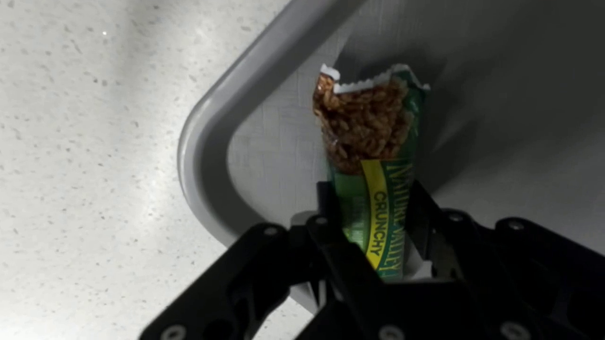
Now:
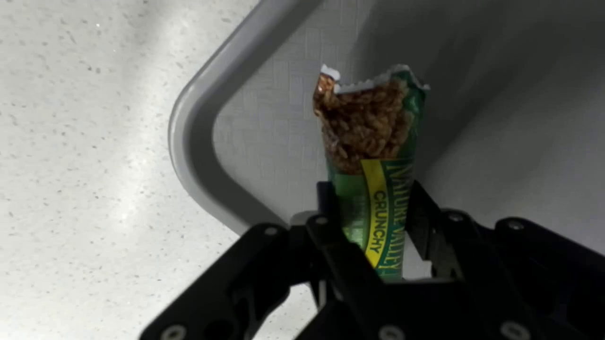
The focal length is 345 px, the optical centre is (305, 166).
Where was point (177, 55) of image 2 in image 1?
[190, 67]
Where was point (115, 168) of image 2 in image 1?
[122, 188]
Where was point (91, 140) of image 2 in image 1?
[97, 157]
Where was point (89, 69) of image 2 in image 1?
[94, 81]
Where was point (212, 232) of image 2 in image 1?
hidden
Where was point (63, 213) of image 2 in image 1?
[68, 233]
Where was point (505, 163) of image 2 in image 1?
[568, 199]
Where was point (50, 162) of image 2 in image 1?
[54, 179]
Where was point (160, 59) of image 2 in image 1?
[172, 72]
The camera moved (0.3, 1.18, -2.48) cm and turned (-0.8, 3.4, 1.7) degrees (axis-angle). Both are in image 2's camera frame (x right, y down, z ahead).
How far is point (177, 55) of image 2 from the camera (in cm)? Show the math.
Same point in image 1: (190, 67)
Lens distortion: small
Without the rotation = (190, 67) rotated by (0.8, -3.4, -1.7) degrees = (163, 63)
Parallax in x = 163 - 177 = -14 px
Pixels from centre = 163 - 305 = -142 px
Depth = (focal length * move right - pixels from centre * move ahead) / parallax = (345 * 0.3 - (-142) * (-2.48)) / (-14) = (103.5 - 352.16) / (-14) = -248.66 / (-14) = 17.8 cm
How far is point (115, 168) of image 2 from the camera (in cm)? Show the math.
Same point in image 1: (122, 188)
Lens distortion: small
Without the rotation = (122, 188) rotated by (0.8, -3.4, -1.7) degrees = (96, 190)
Parallax in y = 190 - 168 = 22 px
Pixels from centre = 190 - 166 = 24 px
Depth = (focal length * move down - pixels from centre * move ahead) / parallax = (345 * 1.18 - 24 * (-2.48)) / 22 = (407.1 - (-59.52)) / 22 = 466.62 / 22 = 21.2 cm
